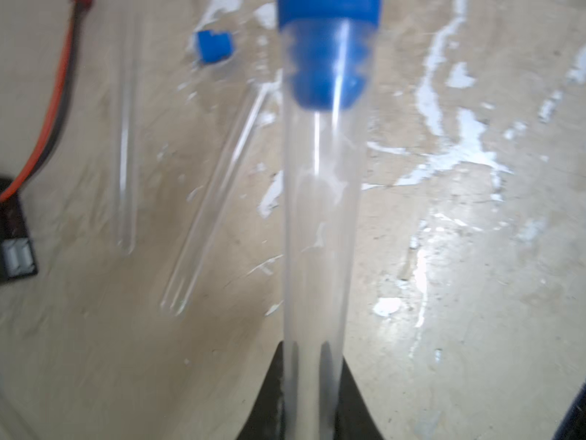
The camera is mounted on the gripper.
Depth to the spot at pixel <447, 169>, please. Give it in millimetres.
The camera is 149 millimetres from the spot at pixel <447, 169>.
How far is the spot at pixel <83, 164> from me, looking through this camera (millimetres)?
The camera is 176 millimetres from the spot at pixel <83, 164>.
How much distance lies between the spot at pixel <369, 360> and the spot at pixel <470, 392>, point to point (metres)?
Straight line: 0.065 metres.
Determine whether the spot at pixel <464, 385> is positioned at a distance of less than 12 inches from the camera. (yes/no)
yes
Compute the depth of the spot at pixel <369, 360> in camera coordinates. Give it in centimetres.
Somewhere near 15.7 centimetres.
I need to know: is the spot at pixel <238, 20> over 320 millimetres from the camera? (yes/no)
no
